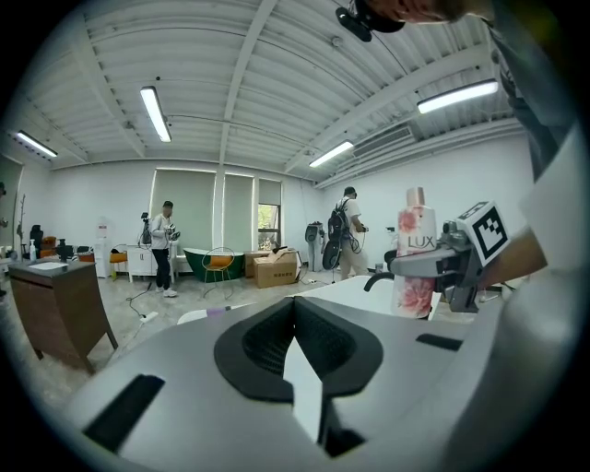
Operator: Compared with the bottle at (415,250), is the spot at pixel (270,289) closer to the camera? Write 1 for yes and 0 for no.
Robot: 0
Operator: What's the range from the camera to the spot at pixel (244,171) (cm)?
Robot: Its depth is about 339.0 cm.
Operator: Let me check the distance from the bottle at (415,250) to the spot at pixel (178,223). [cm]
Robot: ~378.0 cm
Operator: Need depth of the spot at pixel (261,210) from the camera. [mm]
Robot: The spot at pixel (261,210) sits about 3777 mm away.
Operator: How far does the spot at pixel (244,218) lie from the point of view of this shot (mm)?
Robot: Its depth is about 3474 mm.
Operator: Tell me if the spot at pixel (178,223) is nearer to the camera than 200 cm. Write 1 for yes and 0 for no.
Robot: 0
